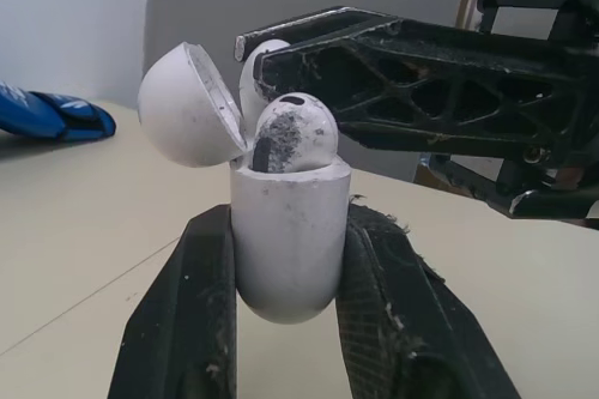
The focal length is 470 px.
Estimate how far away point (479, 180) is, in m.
0.13
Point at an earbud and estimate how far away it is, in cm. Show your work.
Pixel: (296, 132)
Edge pixels: (255, 133), (338, 133)
Apparent span = 338 - 255 = 83 px
True span ≈ 1.4 cm
Distance = focal length * true span / apparent span = 470 * 1.4 / 83 = 7.9 cm
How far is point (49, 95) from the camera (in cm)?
60.7
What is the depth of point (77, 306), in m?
0.31
